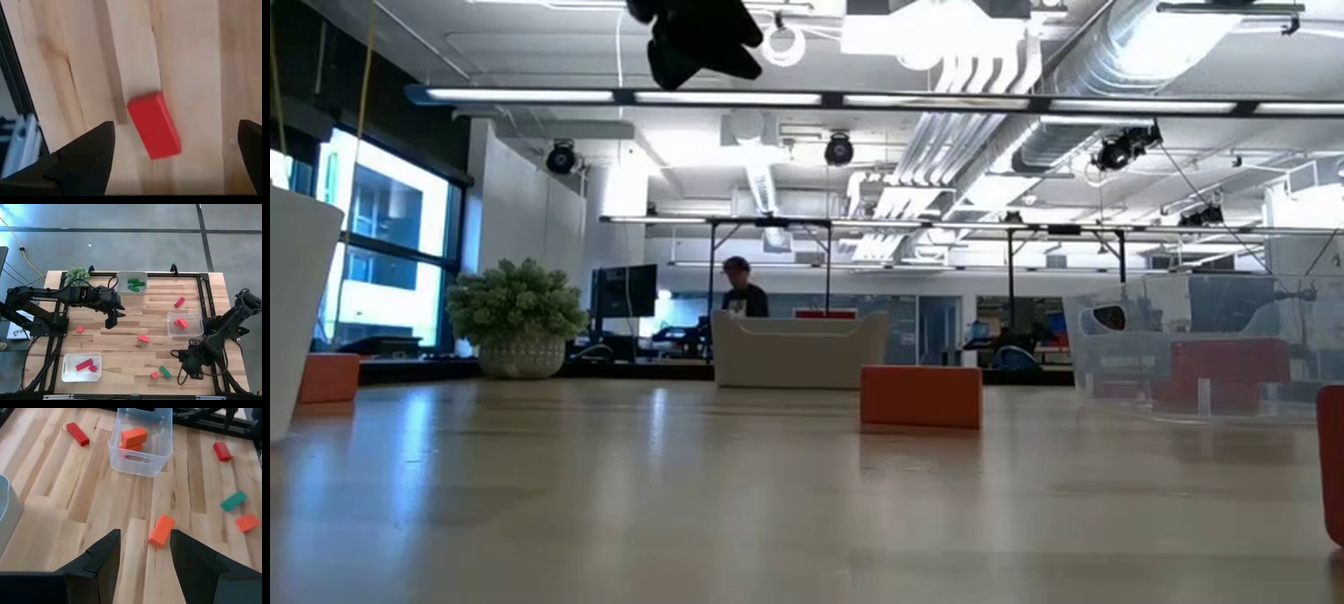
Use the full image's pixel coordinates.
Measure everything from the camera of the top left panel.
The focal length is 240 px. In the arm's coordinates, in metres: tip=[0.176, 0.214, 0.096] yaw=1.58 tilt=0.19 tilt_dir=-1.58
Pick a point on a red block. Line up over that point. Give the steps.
Red block: at (153, 125)
Spot straight below the gripper: (192, 68)
Error right in the picture ≈ -0.030 m
Error up in the picture ≈ -0.050 m
Picture right, in the arm's axes = (cos(yaw), sin(yaw)) = (cos(1.58), sin(1.58)) = (-0.009, 1.000)
Picture up, in the arm's axes = (-sin(yaw), cos(yaw)) = (-1.000, -0.009)
Move = error right · picture right + error up · picture up = -0.030 · (-0.009, 1.000) + (-0.050) · (-1.000, -0.009) = (0.050, -0.030) m
Target = tip + move = (0.176, 0.214) + (0.050, -0.030) = (0.226, 0.184) m
Length of the move = √(0.050² + (-0.030)²) = 0.058 m
Lined up to begin with (within 0.02 m)? 0.058 ≥ 0.02, so no
